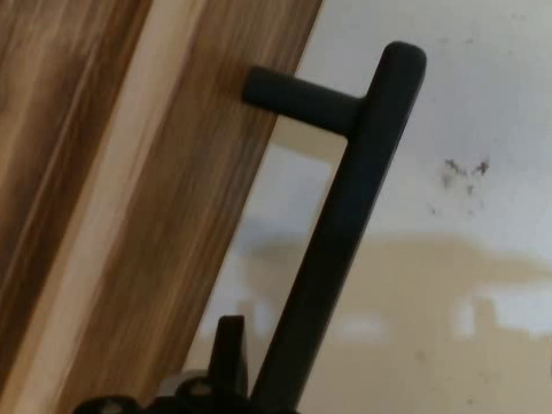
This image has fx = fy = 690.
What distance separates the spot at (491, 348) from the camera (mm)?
approx. 282 millimeters
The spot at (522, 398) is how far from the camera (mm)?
approx. 276 millimeters
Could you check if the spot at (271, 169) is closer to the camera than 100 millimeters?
no
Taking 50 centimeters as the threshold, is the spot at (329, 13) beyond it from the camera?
no
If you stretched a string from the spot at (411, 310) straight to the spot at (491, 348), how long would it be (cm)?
approx. 3.4 centimeters
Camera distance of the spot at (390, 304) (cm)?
approx. 29.2 centimeters
